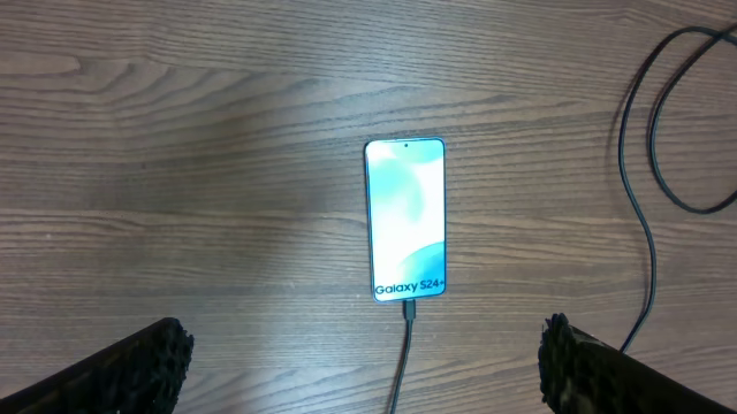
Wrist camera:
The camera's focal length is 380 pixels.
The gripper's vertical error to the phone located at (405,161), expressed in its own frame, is 4.2 cm down.
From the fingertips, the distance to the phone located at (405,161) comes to 26.3 cm.
